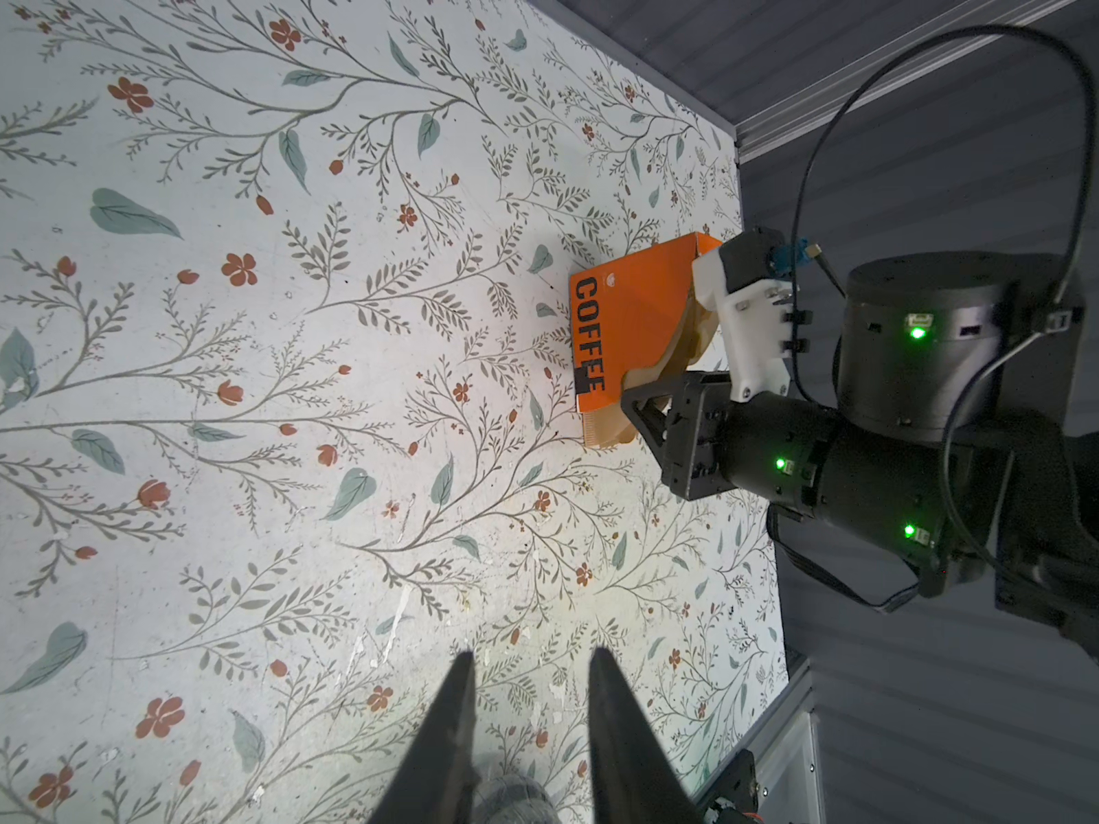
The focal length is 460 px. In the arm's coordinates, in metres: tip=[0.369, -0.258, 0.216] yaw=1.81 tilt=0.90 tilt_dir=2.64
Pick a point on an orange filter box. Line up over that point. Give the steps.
Orange filter box: at (643, 330)
Spot straight below the gripper: (279, 562)
Gap right in the picture ≈ 0.216 m
Gap up in the picture ≈ 0.145 m
Picture right, in the arm's axes = (cos(yaw), sin(yaw)) = (cos(1.81), sin(1.81)) = (-0.237, 0.972)
Picture up, in the arm's axes = (-sin(yaw), cos(yaw)) = (-0.972, -0.237)
Move = gap right × picture right + gap up × picture up = 0.216 × (-0.237, 0.972) + 0.145 × (-0.972, -0.237) = (-0.192, 0.176) m
New position = tip + move = (0.369, -0.258) + (-0.192, 0.176) = (0.177, -0.082) m
Length of the move = √((-0.192)² + 0.176²) = 0.260 m
Lined up to begin with (within 0.02 m)? 0.260 ≥ 0.02, so no
